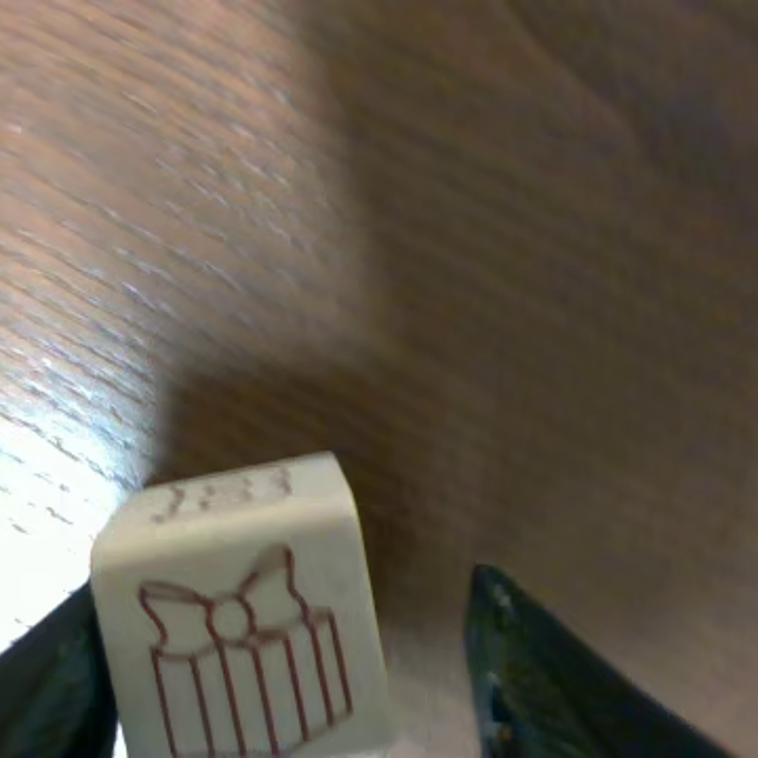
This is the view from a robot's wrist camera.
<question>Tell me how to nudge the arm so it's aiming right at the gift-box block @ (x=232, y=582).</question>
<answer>You'd go 0.2 inches to the left and 0.7 inches up.</answer>
